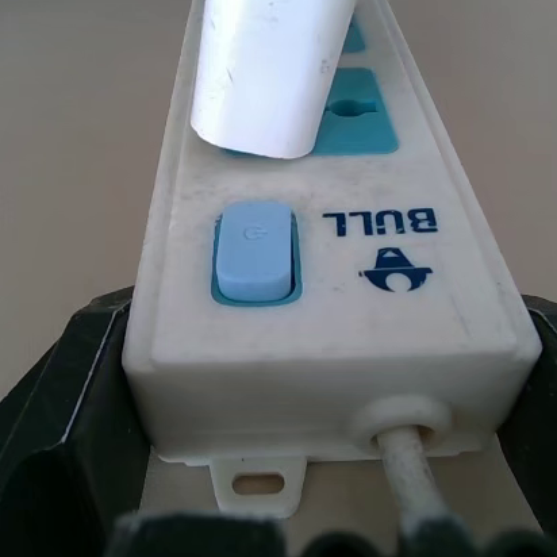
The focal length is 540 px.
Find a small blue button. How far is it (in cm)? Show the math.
Position in the image: (256, 246)
Opposite edges: (216, 252), (291, 252)
Size in the image = 291 − 216 = 75 px
Physical size ≈ 1.0 cm
Depth = focal length × physical size ÷ size in the image = 540 × 1.0 ÷ 75 = 7.2 cm
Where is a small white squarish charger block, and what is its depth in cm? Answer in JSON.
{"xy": [327, 303], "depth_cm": 7.3}
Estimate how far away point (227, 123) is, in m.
0.089
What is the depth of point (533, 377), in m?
0.072
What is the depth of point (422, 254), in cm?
7.9
